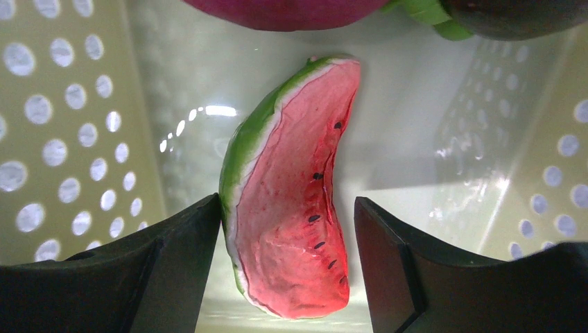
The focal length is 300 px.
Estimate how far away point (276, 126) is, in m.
0.12
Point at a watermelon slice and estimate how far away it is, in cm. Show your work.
Location: (280, 223)
Endpoints: (221, 182), (332, 188)
Size in the image = √((332 − 221)² + (188 − 182)²) = 111 px
Actual size ≈ 5.1 cm
Depth = focal length × actual size / size in the image = 300 × 5.1 / 111 = 13.8 cm
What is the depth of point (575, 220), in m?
0.12
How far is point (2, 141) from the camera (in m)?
0.08
